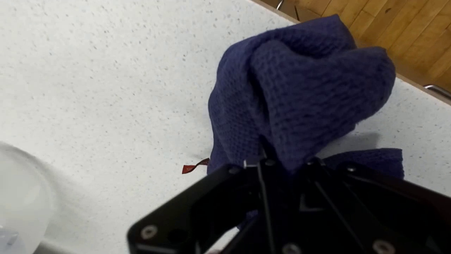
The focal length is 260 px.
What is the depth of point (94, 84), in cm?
29.5
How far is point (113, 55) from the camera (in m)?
0.272
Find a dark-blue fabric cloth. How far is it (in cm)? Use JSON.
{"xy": [303, 84], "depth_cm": 10.9}
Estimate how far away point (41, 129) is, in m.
0.348
